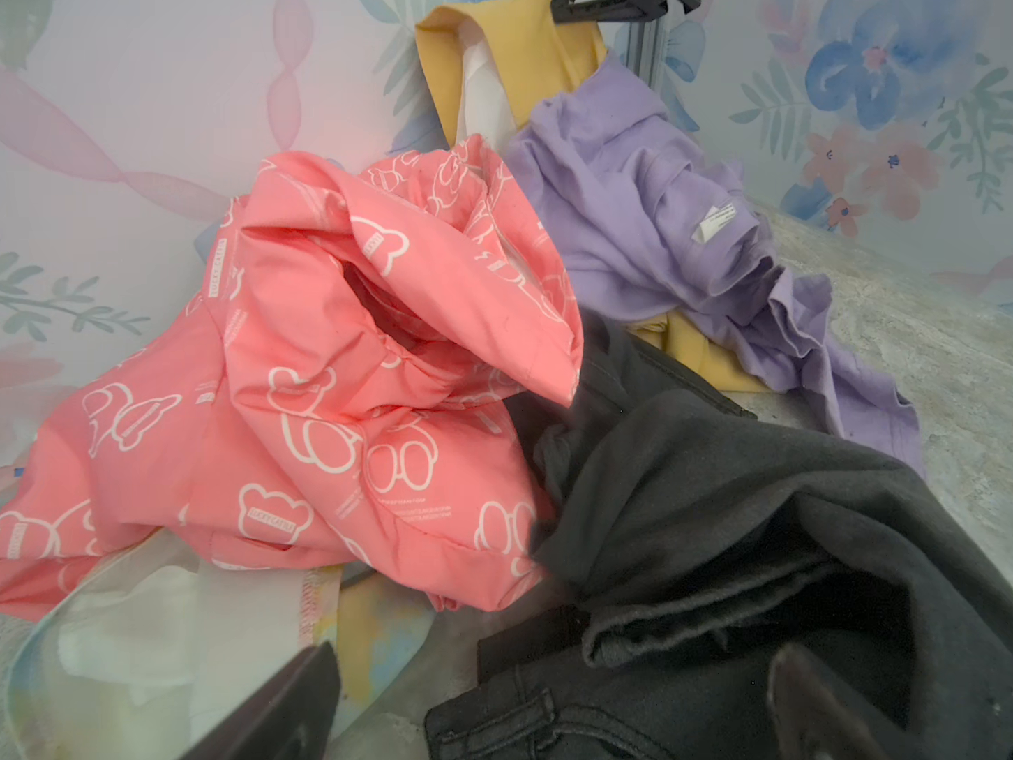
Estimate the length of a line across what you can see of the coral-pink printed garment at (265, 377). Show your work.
Real span ~ 17.3 cm
Edges: (261, 167), (270, 567)
Apparent span = sqrt((270 - 261)**2 + (567 - 167)**2) = 400 px
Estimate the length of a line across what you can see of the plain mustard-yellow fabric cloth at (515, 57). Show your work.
Real span ~ 16.0 cm
Edges: (426, 79), (601, 37)
Apparent span = sqrt((601 - 426)**2 + (79 - 37)**2) = 180 px
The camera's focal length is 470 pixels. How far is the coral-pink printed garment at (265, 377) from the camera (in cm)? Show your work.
Depth = focal length * real span / apparent span = 470 * 17.3 / 400 = 20.3 cm
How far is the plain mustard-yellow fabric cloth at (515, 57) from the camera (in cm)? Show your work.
Depth = focal length * real span / apparent span = 470 * 16.0 / 180 = 41.8 cm
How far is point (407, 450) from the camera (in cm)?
23.6
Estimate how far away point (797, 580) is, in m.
0.176
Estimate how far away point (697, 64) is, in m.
0.606
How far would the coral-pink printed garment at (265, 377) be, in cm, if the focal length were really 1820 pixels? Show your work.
Depth = focal length * real span / apparent span = 1820 * 17.3 / 400 = 78.7 cm
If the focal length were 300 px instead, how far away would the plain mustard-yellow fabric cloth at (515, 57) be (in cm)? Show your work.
Depth = focal length * real span / apparent span = 300 * 16.0 / 180 = 26.7 cm
